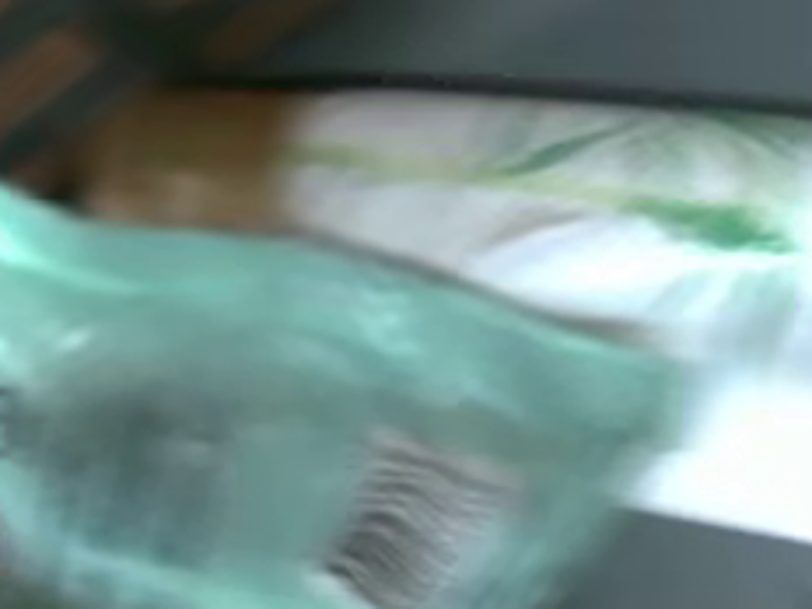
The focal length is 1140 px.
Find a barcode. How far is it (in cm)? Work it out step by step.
Pixel: (432, 498)
Edge pixels: (354, 508), (471, 554)
Size in the image = √((471 - 354)² + (554 - 508)²) = 126 px
Real size ≈ 1.6 cm
Depth = focal length × real size / size in the image = 1140 × 1.6 / 126 = 14.5 cm
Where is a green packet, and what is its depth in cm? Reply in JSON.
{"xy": [292, 453], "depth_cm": 14.2}
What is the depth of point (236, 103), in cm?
16.2
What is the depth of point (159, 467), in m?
0.145
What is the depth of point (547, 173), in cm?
14.0
